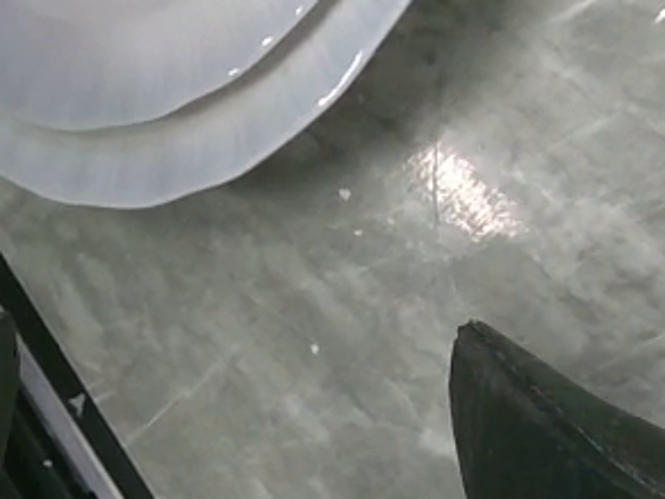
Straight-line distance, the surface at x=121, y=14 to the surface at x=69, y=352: 124 mm.
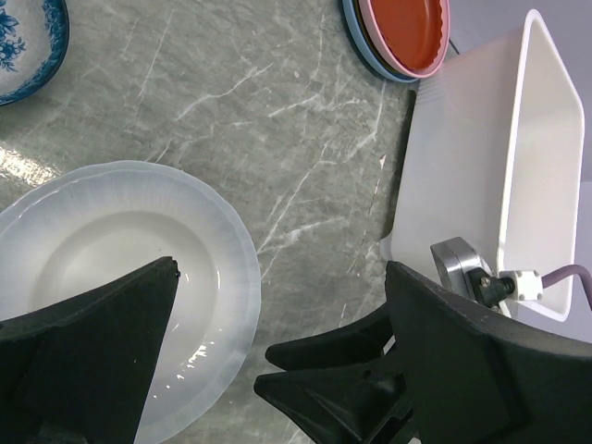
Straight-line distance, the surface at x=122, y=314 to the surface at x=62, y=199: 165 mm.
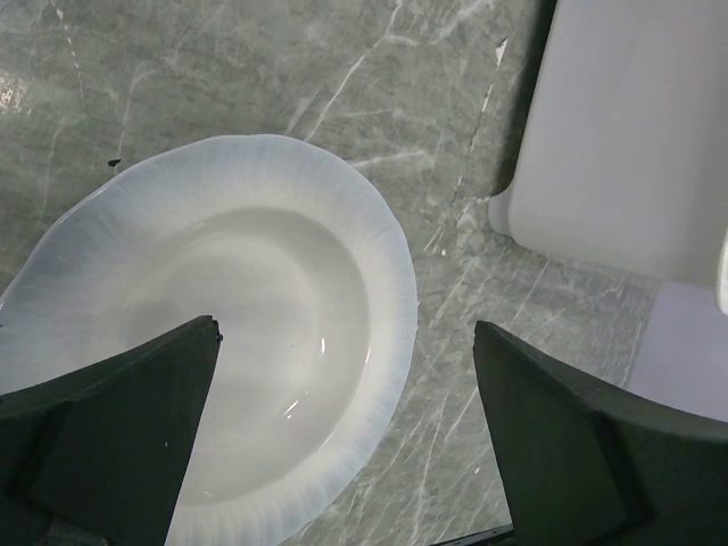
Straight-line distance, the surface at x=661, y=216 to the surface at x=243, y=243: 242 mm.
